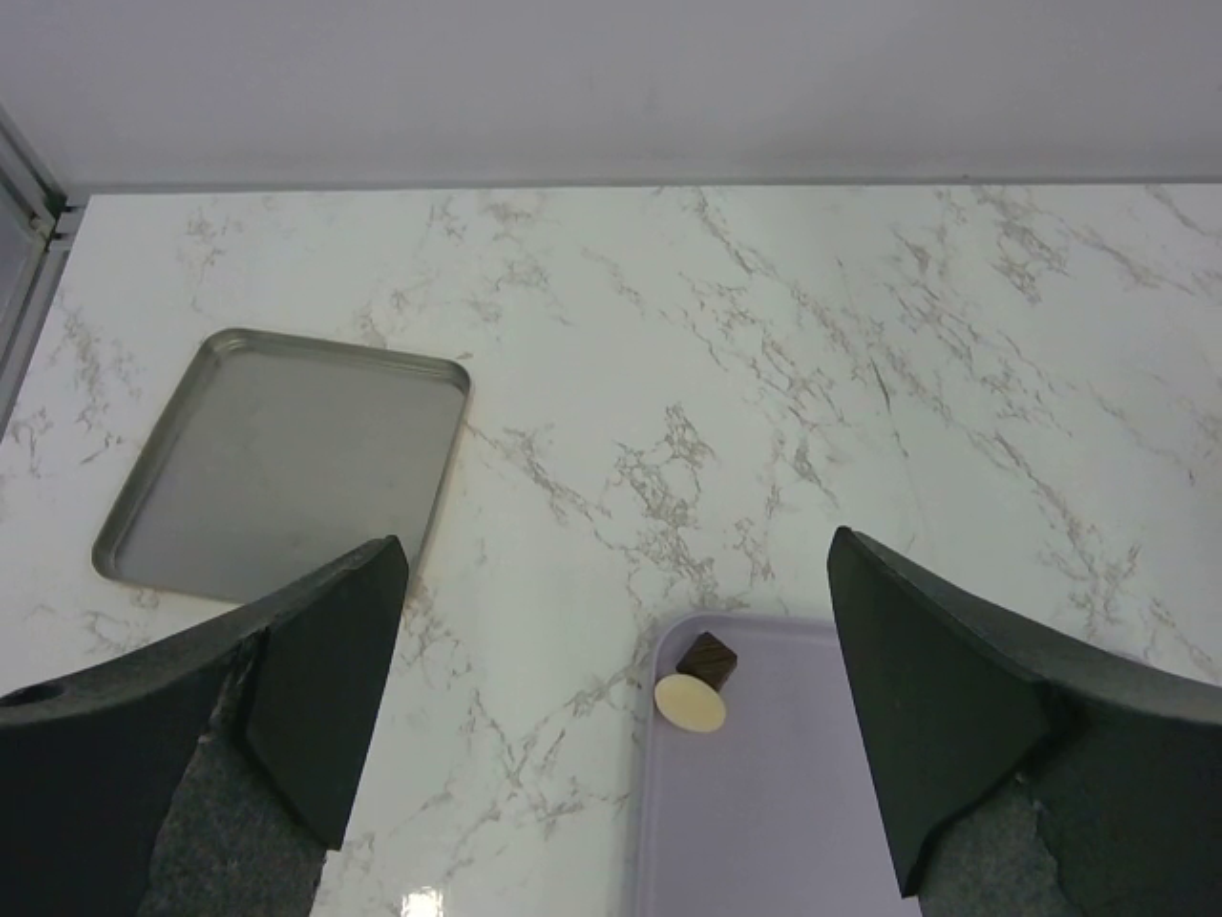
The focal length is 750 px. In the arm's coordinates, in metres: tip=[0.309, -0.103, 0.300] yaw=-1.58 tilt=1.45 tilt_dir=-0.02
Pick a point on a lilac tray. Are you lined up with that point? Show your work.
Lilac tray: at (760, 822)
Where the gripper would land if lowered vertically: (581, 789)
Offset right in the image ≈ 0.093 m
Offset up in the image ≈ -0.016 m
Image right, in the arm's axes = (cos(yaw), sin(yaw)) = (cos(-1.58), sin(-1.58)) = (-0.009, -1.000)
Image up, in the arm's axes = (-sin(yaw), cos(yaw)) = (1.000, -0.009)
Move = offset right × image right + offset up × image up = 0.093 × (-0.009, -1.000) + (-0.016) × (1.000, -0.009) = (-0.017, -0.093) m
Goal = tip + move = (0.309, -0.103) + (-0.017, -0.093) = (0.292, -0.196) m
Distance to move = √((-0.017)² + (-0.093)²) = 0.095 m
Lined up (within 0.02 m)? 0.095 ≥ 0.02, so no
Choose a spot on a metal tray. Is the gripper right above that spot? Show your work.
Metal tray: at (294, 449)
Where the gripper would land if lowered vertically: (581, 789)
Offset right in the image ≈ -0.189 m
Offset up in the image ≈ 0.198 m
Image right, in the arm's axes = (cos(yaw), sin(yaw)) = (cos(-1.58), sin(-1.58)) = (-0.009, -1.000)
Image up, in the arm's axes = (-sin(yaw), cos(yaw)) = (1.000, -0.009)
Move = offset right × image right + offset up × image up = -0.189 × (-0.009, -1.000) + 0.198 × (1.000, -0.009) = (0.200, 0.187) m
Goal = tip + move = (0.309, -0.103) + (0.200, 0.187) = (0.509, 0.084) m
Distance to move = √(0.200² + 0.187²) = 0.274 m
Lined up (within 0.02 m)? 0.274 ≥ 0.02, so no
